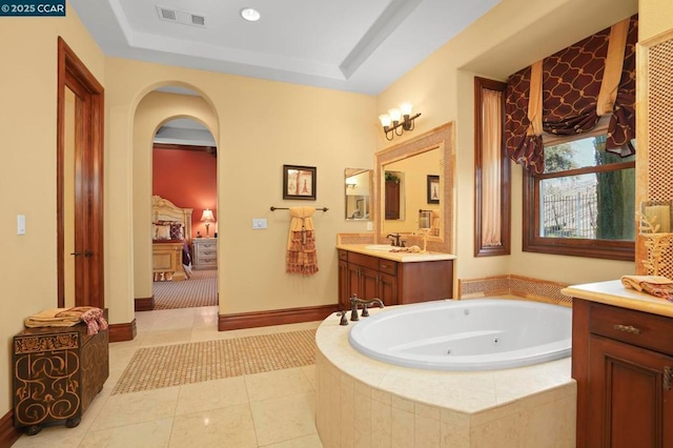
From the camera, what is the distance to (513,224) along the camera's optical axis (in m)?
3.03

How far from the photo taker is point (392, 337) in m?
2.22

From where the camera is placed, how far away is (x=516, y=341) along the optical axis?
2.43 m

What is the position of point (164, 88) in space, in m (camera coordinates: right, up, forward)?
(-2.22, 1.75, 4.20)

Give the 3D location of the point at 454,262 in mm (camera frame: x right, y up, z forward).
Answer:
(1048, -340, 2875)

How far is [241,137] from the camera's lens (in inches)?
141

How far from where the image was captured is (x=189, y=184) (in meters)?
8.23

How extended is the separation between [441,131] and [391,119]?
29.5 inches

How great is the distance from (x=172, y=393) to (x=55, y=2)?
272cm

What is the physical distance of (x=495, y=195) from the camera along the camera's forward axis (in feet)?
9.83

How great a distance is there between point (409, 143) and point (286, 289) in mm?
2148

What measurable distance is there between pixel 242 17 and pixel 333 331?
105 inches

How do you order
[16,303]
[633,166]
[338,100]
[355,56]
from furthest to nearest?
[338,100] > [355,56] > [633,166] > [16,303]

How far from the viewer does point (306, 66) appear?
3.50m

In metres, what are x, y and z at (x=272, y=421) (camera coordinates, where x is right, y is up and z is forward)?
(-0.37, -1.15, 1.89)

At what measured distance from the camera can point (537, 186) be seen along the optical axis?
286 cm

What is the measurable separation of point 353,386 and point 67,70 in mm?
3216

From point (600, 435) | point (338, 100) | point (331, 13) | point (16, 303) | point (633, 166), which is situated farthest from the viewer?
point (338, 100)

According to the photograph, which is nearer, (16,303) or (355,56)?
(16,303)

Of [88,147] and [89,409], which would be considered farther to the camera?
[88,147]

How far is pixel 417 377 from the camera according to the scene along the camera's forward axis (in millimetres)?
1390

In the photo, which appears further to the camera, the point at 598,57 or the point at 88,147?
the point at 88,147

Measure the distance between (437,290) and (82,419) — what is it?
103 inches
